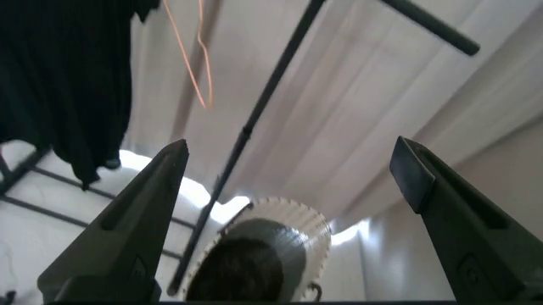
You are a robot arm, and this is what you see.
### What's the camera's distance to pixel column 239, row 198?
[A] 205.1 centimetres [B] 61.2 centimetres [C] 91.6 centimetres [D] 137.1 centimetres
[D] 137.1 centimetres

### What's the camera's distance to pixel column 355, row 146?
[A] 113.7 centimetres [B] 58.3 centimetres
[A] 113.7 centimetres

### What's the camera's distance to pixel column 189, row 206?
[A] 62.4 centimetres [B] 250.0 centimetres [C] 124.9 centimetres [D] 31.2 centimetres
[C] 124.9 centimetres

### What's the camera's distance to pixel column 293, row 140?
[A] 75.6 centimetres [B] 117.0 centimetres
[B] 117.0 centimetres

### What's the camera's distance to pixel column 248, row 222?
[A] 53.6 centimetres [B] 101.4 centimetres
[B] 101.4 centimetres

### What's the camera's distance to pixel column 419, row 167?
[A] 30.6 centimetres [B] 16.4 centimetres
[B] 16.4 centimetres

